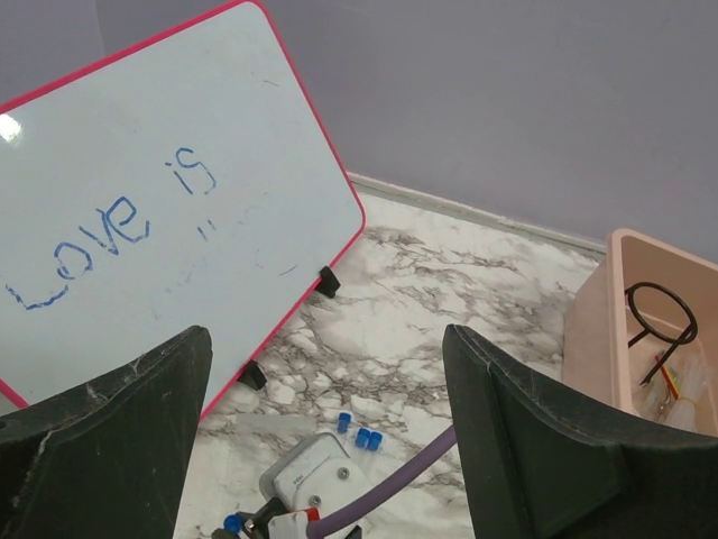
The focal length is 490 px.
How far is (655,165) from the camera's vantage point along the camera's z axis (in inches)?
27.20

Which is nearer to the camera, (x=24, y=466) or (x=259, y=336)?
(x=24, y=466)

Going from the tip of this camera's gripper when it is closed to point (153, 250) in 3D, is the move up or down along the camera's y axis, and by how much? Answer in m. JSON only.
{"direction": "up", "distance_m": 0.037}

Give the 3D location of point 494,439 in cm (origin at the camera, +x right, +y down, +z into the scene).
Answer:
(2.8, 3.6, 10.1)

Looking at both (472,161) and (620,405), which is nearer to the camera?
(620,405)

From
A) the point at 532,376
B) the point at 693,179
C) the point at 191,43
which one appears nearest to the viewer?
the point at 532,376

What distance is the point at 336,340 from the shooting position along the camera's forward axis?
0.564m

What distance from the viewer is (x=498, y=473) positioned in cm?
9.8

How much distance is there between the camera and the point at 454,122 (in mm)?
681

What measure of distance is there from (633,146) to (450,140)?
250 mm

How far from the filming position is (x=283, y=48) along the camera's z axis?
545mm

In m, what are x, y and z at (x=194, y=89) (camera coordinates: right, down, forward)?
(-0.155, -0.170, 0.456)

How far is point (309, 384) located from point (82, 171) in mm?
297

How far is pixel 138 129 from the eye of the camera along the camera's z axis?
41.3 centimetres

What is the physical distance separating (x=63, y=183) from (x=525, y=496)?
0.395m

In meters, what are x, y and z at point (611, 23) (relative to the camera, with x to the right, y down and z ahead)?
(0.290, -0.282, 0.557)

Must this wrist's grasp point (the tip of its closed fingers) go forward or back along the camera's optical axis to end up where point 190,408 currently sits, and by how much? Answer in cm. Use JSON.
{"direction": "back", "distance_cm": 2.3}

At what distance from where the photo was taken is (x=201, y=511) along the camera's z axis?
423 millimetres

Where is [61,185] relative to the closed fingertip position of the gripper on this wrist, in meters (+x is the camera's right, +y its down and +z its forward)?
(-0.218, -0.084, 0.217)

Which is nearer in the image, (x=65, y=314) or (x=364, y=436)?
(x=65, y=314)

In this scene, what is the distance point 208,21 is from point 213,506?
17.83 inches

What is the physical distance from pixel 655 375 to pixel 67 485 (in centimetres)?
69.8

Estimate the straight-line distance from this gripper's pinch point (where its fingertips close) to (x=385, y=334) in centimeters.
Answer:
44.4

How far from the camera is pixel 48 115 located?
0.360 metres

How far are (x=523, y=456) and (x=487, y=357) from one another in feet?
0.099

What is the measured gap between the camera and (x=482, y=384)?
109mm

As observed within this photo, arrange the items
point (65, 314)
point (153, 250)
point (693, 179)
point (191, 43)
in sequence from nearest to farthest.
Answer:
1. point (65, 314)
2. point (153, 250)
3. point (191, 43)
4. point (693, 179)
